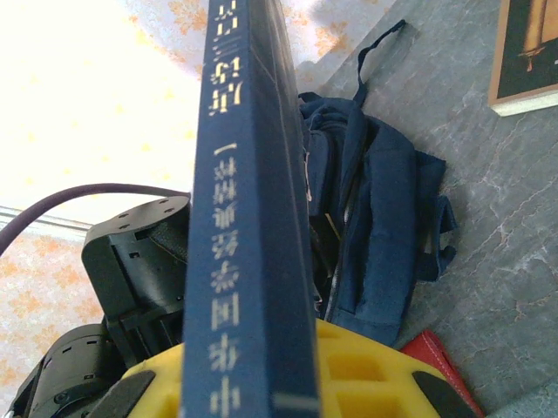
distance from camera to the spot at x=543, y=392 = 19.4 cm
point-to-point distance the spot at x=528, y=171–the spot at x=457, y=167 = 6.0 cm
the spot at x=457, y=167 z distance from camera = 30.5 cm
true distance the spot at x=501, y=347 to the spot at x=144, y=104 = 57.7 cm
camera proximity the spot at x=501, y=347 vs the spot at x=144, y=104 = the spot at x=501, y=347
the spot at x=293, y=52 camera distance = 50.7 cm
